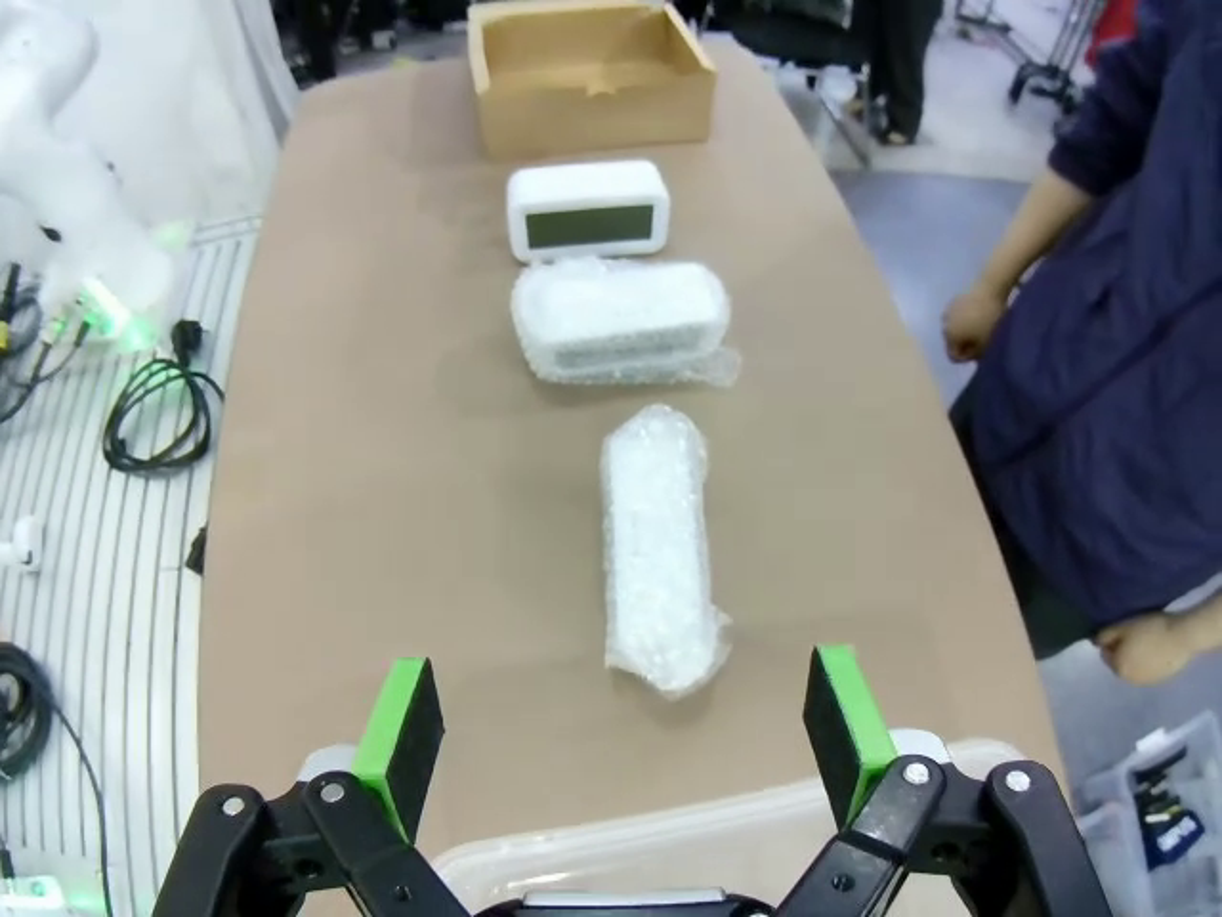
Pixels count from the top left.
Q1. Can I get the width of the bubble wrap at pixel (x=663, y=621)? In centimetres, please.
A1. 5.8 centimetres

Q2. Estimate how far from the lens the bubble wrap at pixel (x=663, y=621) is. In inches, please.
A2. 14.5 inches

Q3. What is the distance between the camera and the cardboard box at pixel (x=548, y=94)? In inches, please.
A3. 23.9 inches

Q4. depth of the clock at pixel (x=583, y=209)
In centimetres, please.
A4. 55.2 centimetres

